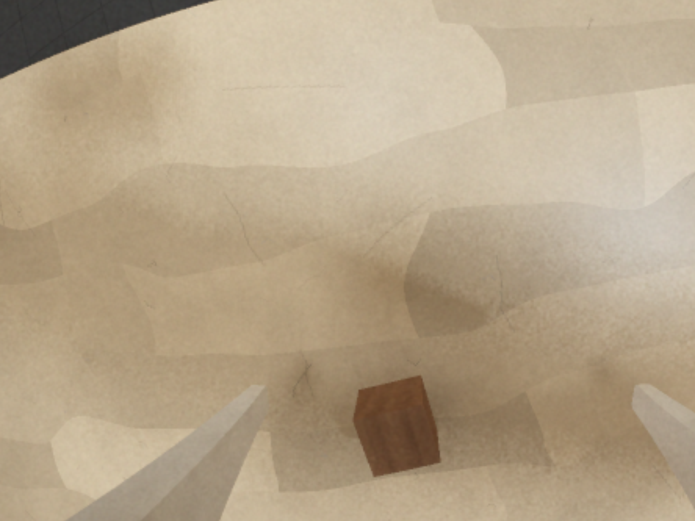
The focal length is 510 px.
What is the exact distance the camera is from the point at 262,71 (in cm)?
17.6

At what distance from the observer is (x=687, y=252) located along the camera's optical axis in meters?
0.170

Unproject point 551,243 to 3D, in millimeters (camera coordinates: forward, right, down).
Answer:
(176, 75, -6)

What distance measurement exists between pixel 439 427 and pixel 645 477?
0.341 ft

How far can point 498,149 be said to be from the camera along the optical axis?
0.172 meters

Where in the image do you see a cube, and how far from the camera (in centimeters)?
[396,426], 17.0 centimeters

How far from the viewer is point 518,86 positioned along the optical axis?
0.167m

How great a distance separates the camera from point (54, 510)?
0.767ft

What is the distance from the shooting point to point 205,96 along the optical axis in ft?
0.592

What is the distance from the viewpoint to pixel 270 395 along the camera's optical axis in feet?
0.657

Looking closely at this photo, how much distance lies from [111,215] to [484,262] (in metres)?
0.149

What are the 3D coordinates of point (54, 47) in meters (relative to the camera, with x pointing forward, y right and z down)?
(0.185, -0.131, -0.090)

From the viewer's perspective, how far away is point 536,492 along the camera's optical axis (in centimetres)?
19.7
